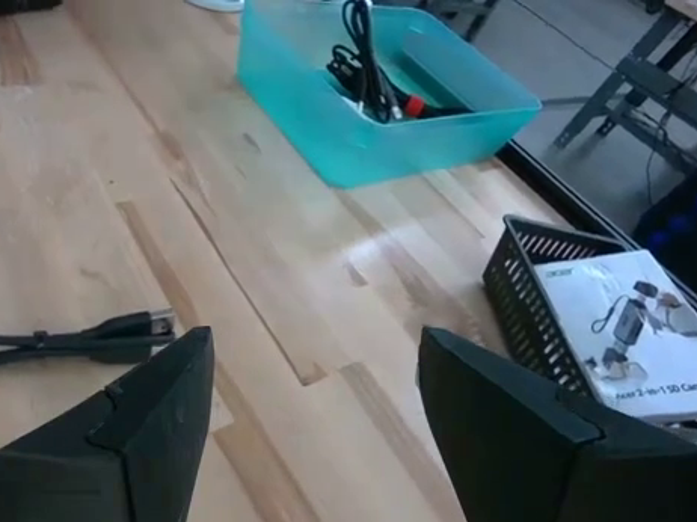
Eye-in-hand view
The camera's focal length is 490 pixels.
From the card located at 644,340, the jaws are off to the left as seen in the photo.
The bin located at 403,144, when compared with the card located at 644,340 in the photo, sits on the left.
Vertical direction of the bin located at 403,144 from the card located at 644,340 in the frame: up
